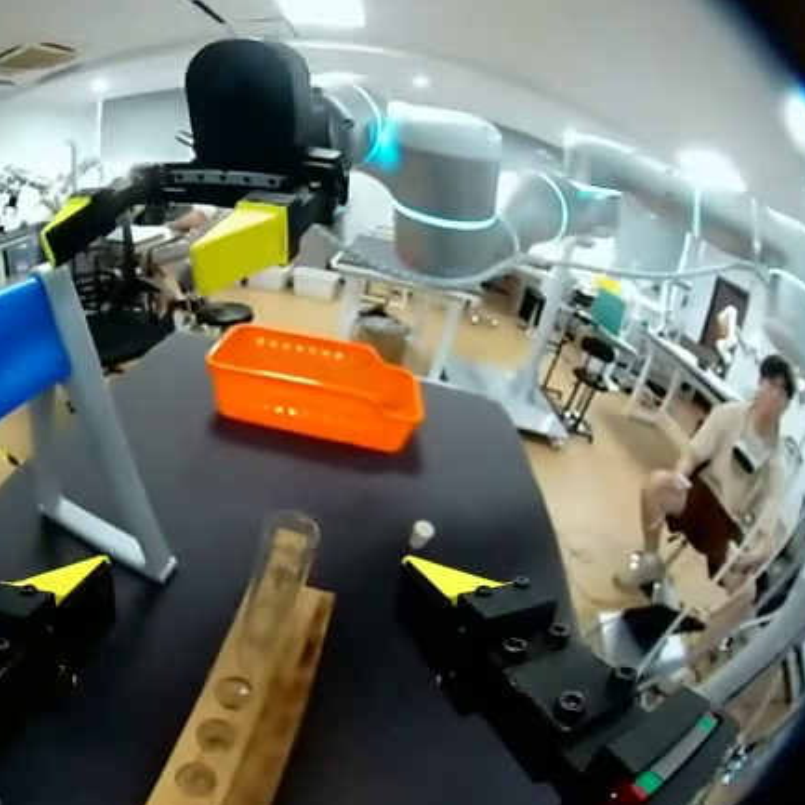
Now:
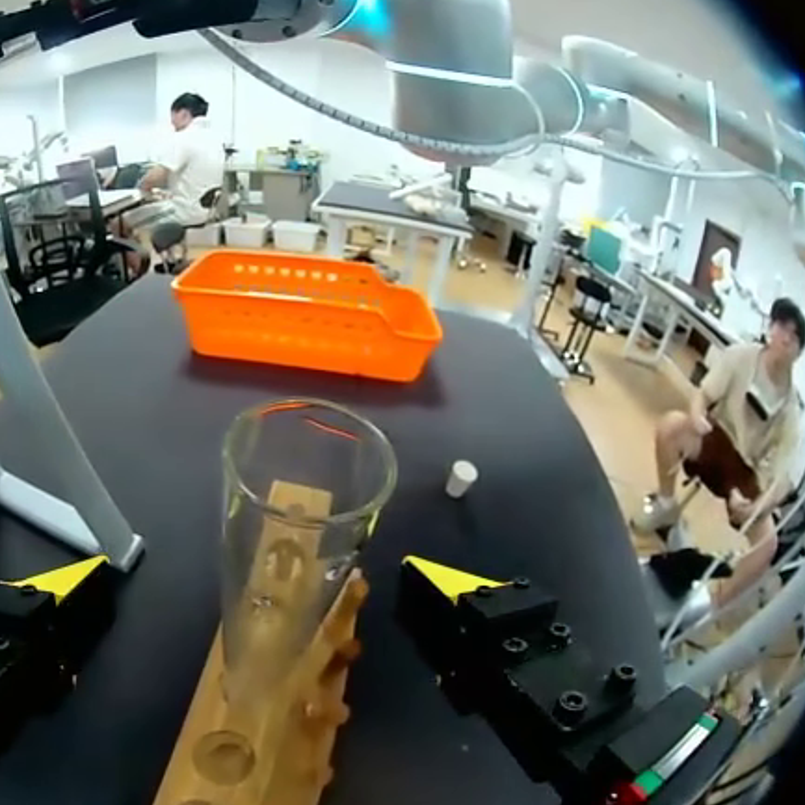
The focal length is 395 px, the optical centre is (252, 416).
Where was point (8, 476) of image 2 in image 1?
[68, 503]
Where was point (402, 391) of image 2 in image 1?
[387, 459]
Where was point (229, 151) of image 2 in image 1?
hidden
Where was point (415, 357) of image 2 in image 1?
[399, 433]
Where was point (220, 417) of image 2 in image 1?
[238, 470]
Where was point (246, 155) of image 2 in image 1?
hidden
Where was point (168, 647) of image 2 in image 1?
[191, 638]
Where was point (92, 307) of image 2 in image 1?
[122, 347]
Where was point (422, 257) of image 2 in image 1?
[436, 312]
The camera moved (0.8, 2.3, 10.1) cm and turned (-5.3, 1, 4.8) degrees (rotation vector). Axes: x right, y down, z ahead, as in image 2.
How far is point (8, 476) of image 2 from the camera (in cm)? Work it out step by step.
In image 1: (68, 503)
Lens distortion: too large to triangulate
Estimated depth ≈ 28.2 cm
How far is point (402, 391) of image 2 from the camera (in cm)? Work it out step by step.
In image 1: (387, 459)
Lens distortion: too large to triangulate
Estimated depth ≈ 40.5 cm
